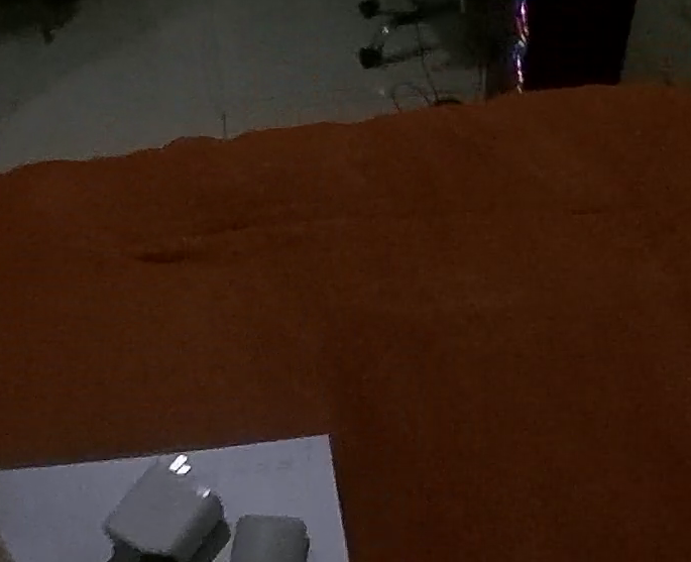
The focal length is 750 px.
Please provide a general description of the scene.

The photo shows a dimly lit indoor scene dominated by a broad expanse of fabric with a few creases. In the lower left corner, two pale, blocky objects lie on a white sheet. Beyond the far edge of the fabric, a grey area is visible with some dark items and a thin cable.

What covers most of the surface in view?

A plain orange-red cloth.

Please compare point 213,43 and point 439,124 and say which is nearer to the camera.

point 439,124

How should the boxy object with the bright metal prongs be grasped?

It should be gripped gently by the sides of its body, keeping the jaws clear of the metal prongs.

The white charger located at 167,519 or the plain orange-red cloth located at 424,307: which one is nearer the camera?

white charger

